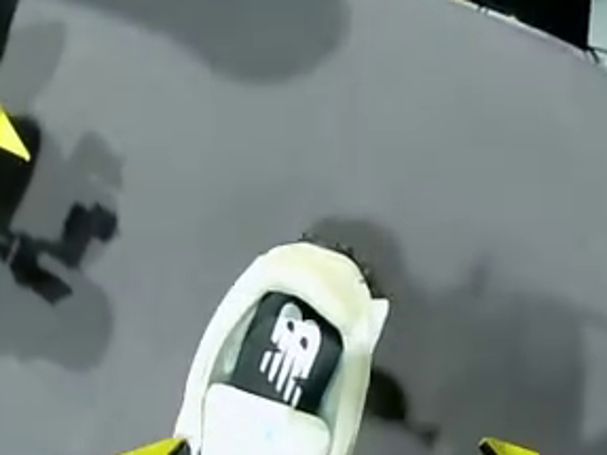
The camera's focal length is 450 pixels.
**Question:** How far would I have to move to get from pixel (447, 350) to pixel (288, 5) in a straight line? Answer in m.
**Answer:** 0.311 m

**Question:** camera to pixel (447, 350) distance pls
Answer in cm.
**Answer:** 28.7 cm

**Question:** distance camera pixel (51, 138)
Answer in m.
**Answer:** 0.357 m

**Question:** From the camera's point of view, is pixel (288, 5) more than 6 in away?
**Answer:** Yes

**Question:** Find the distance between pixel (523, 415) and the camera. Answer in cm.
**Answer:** 27.0 cm

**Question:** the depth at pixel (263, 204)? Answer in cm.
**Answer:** 32.2 cm

